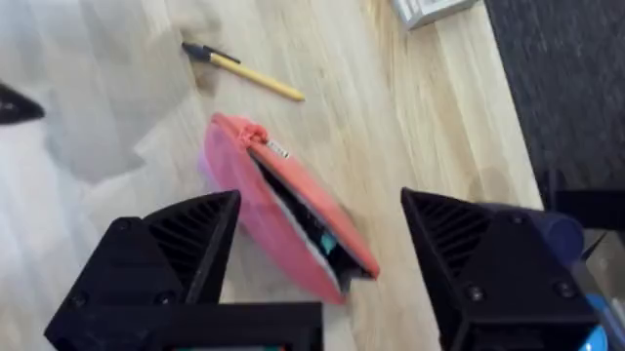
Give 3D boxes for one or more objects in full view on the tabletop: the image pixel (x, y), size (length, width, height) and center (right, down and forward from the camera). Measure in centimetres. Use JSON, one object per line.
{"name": "pink pencil case", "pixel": [292, 217], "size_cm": [22.0, 7.9, 9.4], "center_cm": [-3.1, 3.5, 36.8]}

